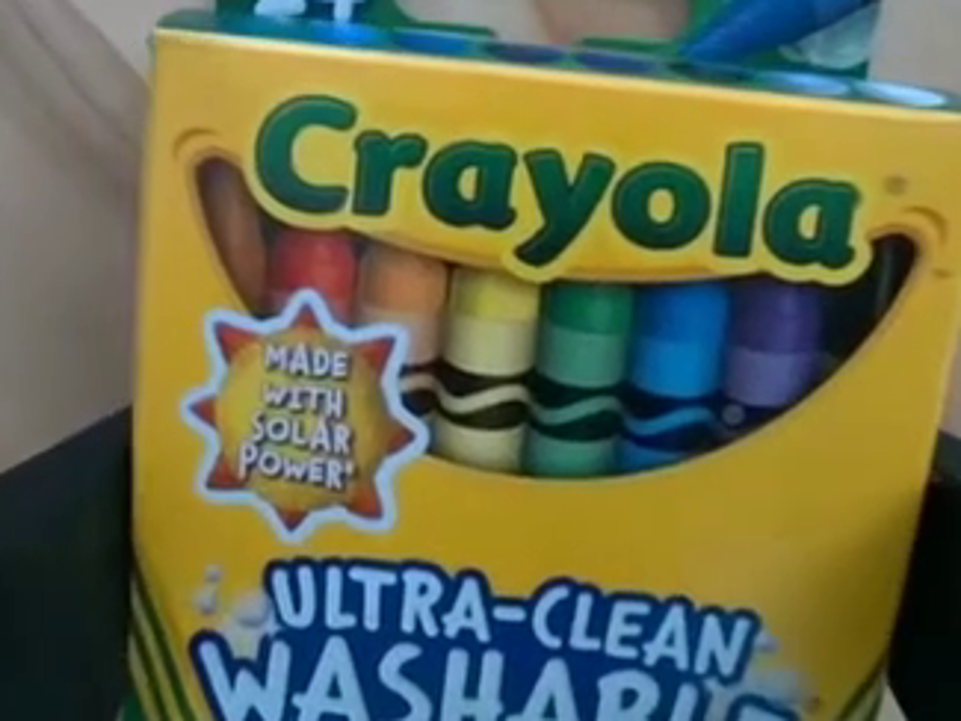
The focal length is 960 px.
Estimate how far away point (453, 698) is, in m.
0.085
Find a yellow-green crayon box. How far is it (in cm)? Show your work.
Pixel: (554, 282)
Edges: (140, 336), (947, 364)
Span in pixels = sqrt((947 - 140)^2 + (364 - 336)^2) = 807 px
Physical span ≈ 6.8 cm
Distance from the camera = focal length * physical span / span in pixels = 960 * 6.8 / 807 = 8.1 cm
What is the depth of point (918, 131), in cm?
7.5
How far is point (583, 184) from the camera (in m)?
0.077
